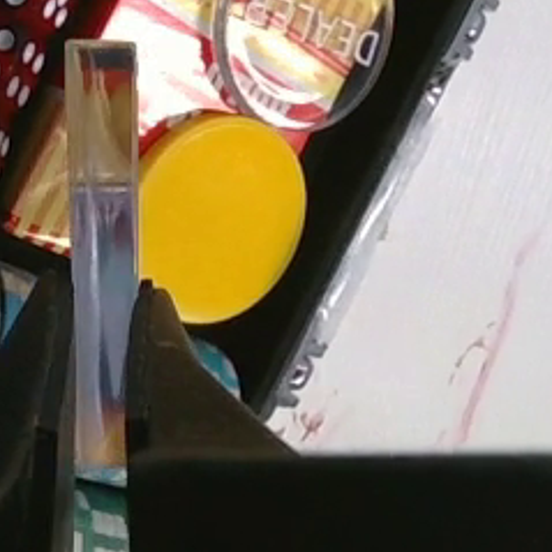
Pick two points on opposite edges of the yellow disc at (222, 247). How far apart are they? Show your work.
Physical size ≈ 4.9 cm
Edge pixels: (222, 116), (222, 319)
Size in pixels = 319 - 116 = 203 px
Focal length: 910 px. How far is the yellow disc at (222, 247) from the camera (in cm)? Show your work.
Distance from the camera = focal length · physical size / size in pixels = 910 · 4.9 / 203 = 22.0 cm
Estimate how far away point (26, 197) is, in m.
0.190
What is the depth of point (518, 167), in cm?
31.4
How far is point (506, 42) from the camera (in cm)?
29.4
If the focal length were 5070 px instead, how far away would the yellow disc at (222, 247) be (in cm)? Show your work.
Distance from the camera = focal length · physical size / size in pixels = 5070 · 4.9 / 203 = 122.4 cm
